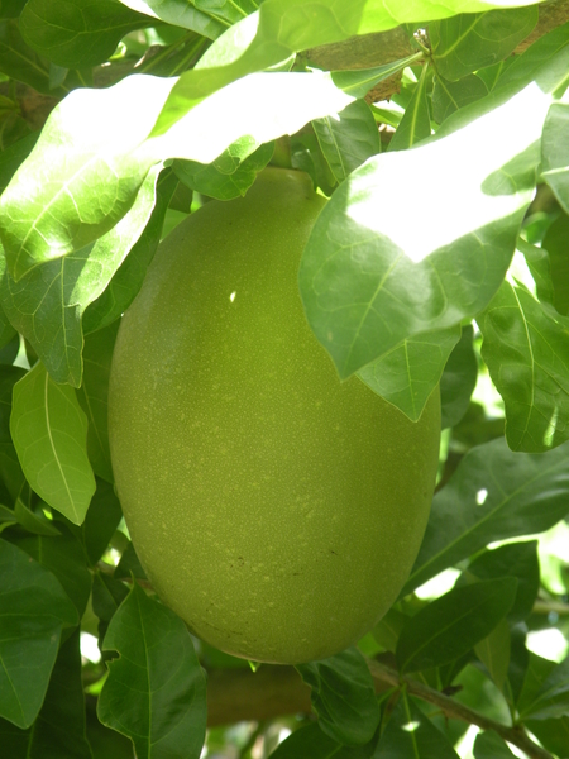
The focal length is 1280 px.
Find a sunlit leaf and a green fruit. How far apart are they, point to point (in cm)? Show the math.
Sunlit leaf: pixel (52, 443), depth ≈ 54.5 cm
Green fruit: pixel (261, 442), depth ≈ 52.0 cm
Difference in the image plane ≈ 8.9 cm
Depth difference = 54.5 - 52.0 = 2.5 cm
Distance = √(difference in the image plane² + depth difference²) = √(8.9² + 2.5²) = 9.2 cm
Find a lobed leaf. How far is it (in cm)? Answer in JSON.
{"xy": [429, 257], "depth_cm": 37.8}
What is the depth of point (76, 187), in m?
0.404
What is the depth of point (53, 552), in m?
0.636
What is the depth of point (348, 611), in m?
0.549
